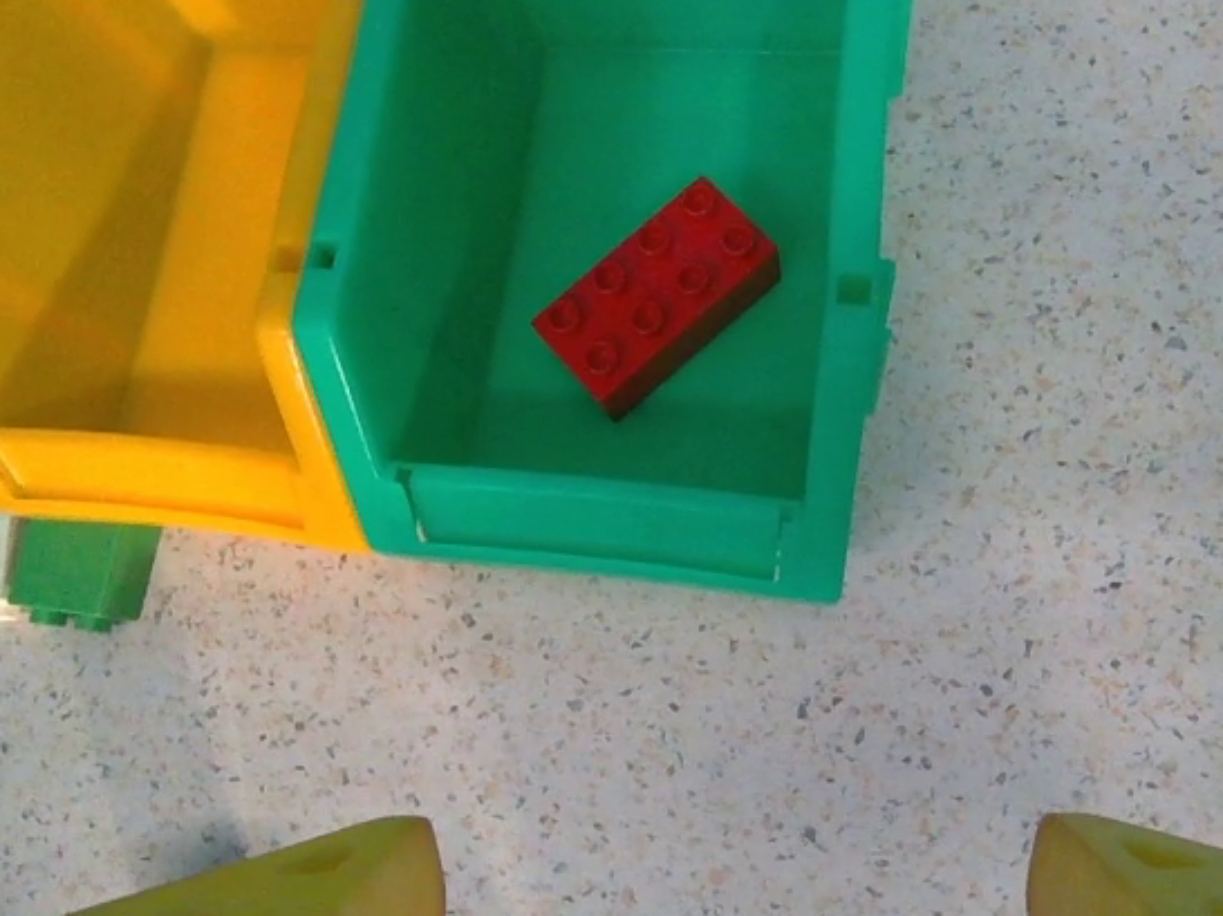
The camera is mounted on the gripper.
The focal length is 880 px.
### Suppose each object is pasted where the other one was. Is the red lego at (699, 263) now to the left or right of the green lego at (81, 572)?
left

### Scanning sideways across the image, starting from which edge, left or right, would the yellow bin at (166, 113) turn up sooner?
left

### If the arm must approach the green lego at (81, 572) from the side without crossing over the red lego at (699, 263) in the image, should it come from the left or right?
left

### To get the yellow bin at (166, 113) more centred, should the arm rotate the camera a bit right?
no

### If the robot collected items in top-down order as shown in the photo, which of the red lego at (699, 263) or the green lego at (81, 572) would be collected later?
the green lego

